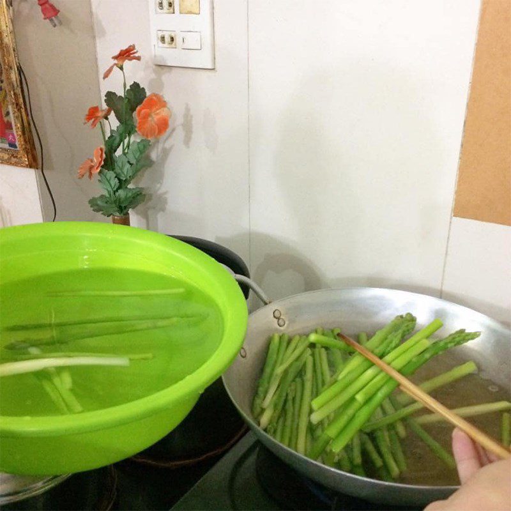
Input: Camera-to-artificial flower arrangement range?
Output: 119.8 centimetres
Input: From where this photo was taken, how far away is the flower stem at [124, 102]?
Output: 114.6 centimetres
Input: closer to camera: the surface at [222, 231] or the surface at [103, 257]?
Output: the surface at [103, 257]
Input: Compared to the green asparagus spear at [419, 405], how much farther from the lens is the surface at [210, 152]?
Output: 29.7 centimetres
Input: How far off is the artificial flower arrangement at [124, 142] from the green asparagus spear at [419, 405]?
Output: 60.2 centimetres
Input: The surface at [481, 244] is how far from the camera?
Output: 100.9 centimetres
